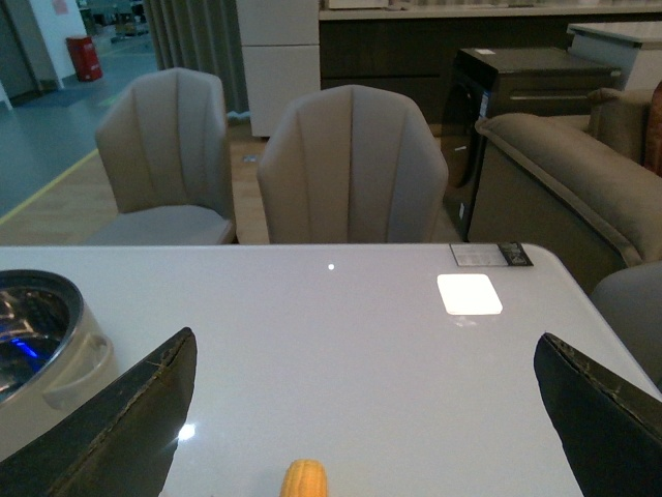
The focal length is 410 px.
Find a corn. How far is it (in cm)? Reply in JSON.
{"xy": [304, 480], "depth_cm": 36.0}
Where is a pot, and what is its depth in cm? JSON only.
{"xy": [56, 352], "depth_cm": 37.5}
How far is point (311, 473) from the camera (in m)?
0.369
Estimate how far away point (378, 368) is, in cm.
55.2
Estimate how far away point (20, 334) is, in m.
0.482
